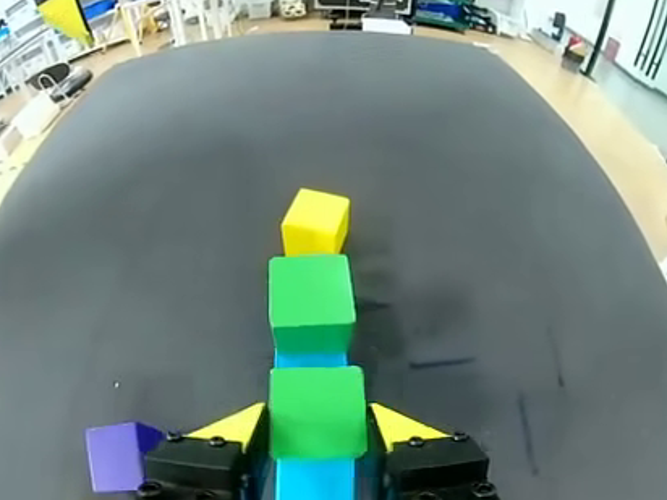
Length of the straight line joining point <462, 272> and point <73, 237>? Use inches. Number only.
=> 11.2
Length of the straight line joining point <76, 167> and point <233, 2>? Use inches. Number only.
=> 139.0
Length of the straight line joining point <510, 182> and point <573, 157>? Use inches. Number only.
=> 5.0
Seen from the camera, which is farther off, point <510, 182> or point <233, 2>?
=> point <233, 2>
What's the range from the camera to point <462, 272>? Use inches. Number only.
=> 7.9
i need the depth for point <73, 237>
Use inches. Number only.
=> 8.4
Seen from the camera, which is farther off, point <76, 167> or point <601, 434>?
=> point <76, 167>
